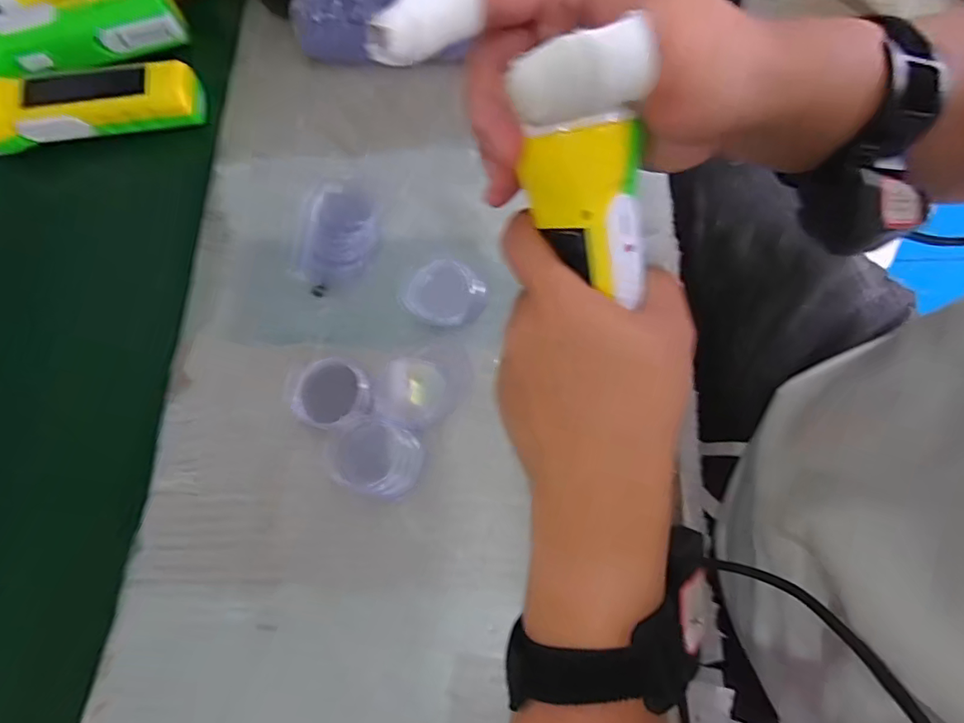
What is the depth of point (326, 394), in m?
0.345
